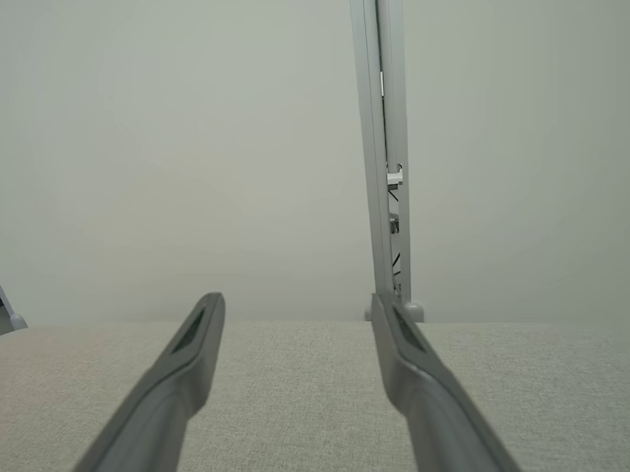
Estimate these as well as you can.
What's the depth of the spot at pixel (343, 185) in this frame? No need to be exact. -> 0.64m
Estimate the true distance between the spot at pixel (50, 316) and the spot at pixel (571, 207). No need to be exact. -> 1.15m
How far does the spot at pixel (67, 301) lie from the point of view of this shot? No need to be exact. -> 0.86m
